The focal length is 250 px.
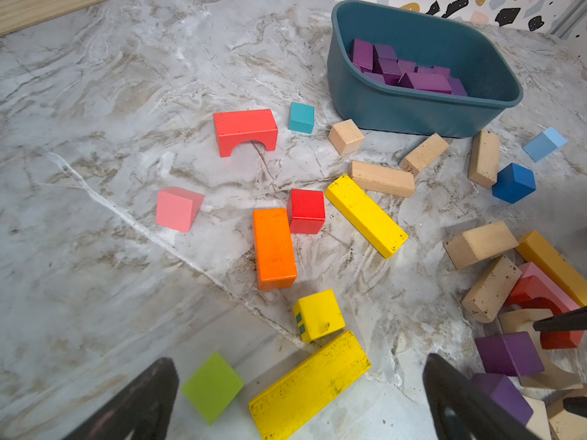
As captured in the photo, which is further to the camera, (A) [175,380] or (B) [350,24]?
(B) [350,24]

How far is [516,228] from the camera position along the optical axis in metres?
0.288

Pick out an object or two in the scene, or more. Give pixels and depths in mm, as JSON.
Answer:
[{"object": "yellow wooden bar", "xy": [311, 385], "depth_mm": 168}]

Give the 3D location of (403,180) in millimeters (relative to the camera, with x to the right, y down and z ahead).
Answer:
(119, -39, 266)

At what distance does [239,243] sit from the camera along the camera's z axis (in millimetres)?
217

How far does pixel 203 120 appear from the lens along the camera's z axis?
0.882ft

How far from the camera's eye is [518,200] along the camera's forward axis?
0.299m

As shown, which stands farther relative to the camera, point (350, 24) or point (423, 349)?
point (350, 24)

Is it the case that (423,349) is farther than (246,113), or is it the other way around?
(246,113)

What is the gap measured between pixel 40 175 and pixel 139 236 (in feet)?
0.319

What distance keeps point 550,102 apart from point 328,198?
49.7 centimetres

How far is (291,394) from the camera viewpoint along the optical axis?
16.5 cm

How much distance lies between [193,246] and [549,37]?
868mm

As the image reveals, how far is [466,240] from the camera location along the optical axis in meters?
0.232

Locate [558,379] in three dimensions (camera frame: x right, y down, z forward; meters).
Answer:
(0.221, 0.124, 0.195)

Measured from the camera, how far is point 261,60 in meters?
0.330

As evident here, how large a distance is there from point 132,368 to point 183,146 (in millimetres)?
181

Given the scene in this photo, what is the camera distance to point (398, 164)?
0.295 meters
